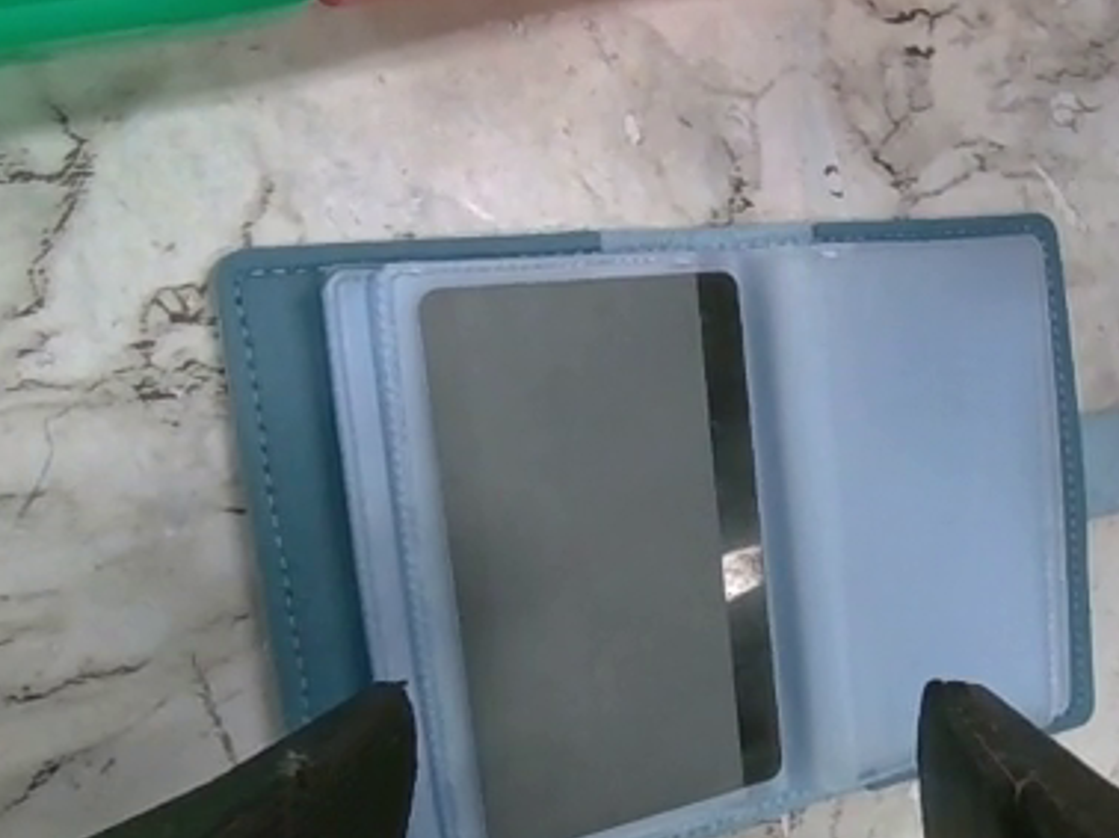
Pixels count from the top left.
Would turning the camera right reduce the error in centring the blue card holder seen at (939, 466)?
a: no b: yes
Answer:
b
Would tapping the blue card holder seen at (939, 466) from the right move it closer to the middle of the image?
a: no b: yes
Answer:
b
